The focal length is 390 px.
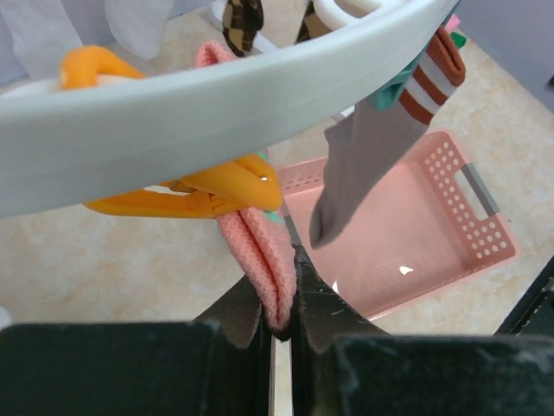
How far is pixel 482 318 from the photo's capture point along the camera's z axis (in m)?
0.553

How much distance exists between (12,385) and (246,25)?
48.7cm

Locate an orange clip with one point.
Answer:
[200,191]

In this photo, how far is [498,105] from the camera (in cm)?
73.5

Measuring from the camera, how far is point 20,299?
1.479 feet

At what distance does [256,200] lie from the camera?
9.7 cm

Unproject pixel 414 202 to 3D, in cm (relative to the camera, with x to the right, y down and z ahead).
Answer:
(21.3, -0.9, 60.5)

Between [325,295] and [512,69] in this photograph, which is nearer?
[325,295]

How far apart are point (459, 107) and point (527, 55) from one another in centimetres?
24.4

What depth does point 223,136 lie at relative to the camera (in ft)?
0.224

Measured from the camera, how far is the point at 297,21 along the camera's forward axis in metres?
0.717

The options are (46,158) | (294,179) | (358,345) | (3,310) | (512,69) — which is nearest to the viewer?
(358,345)

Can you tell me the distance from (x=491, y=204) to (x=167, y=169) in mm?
560

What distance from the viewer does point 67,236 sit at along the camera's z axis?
488 millimetres

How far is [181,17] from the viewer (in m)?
0.667

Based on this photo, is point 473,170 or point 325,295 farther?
point 473,170

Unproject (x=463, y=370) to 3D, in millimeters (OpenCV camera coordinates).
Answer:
(15, 13, 31)

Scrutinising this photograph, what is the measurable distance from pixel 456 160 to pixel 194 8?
1.658 ft
